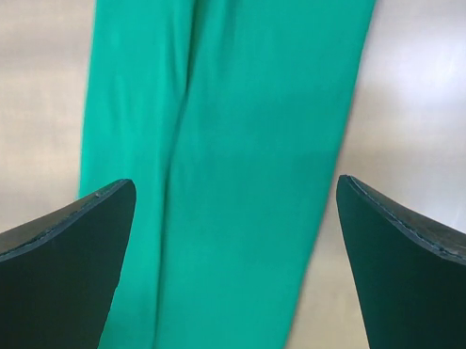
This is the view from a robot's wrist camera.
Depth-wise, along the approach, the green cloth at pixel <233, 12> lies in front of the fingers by 6 inches.
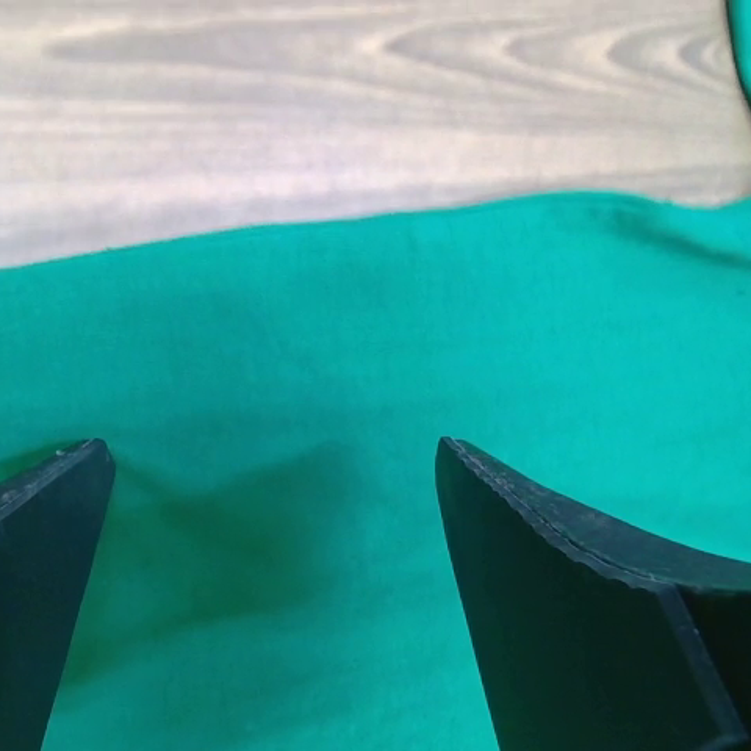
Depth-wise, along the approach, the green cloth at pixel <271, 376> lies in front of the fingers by 1 inch.
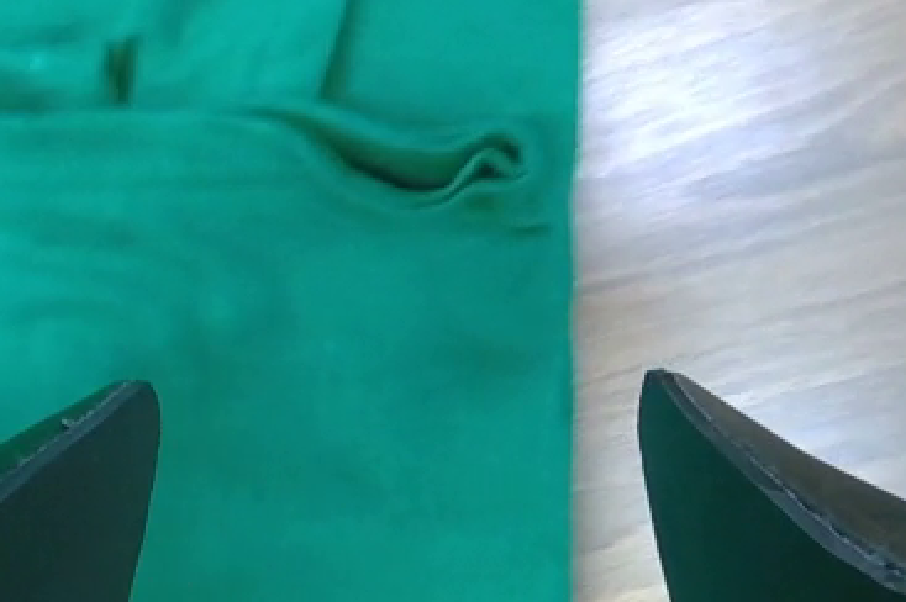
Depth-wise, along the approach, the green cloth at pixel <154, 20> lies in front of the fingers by 5 inches.
